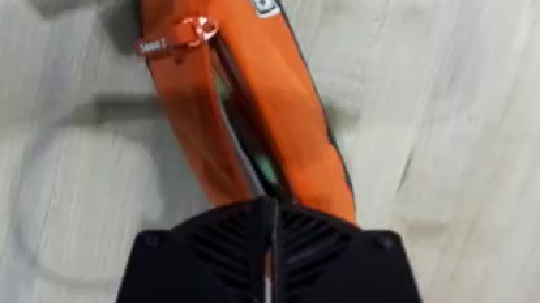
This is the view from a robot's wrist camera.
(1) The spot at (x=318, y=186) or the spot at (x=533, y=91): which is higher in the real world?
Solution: It's the spot at (x=318, y=186).
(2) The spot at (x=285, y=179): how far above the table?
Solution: It's 10.2 centimetres up.
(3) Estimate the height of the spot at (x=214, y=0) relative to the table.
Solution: Its height is 9.4 centimetres.
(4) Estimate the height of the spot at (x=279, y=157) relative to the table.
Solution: Its height is 10.0 centimetres.
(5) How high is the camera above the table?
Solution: It's 31.8 centimetres up.
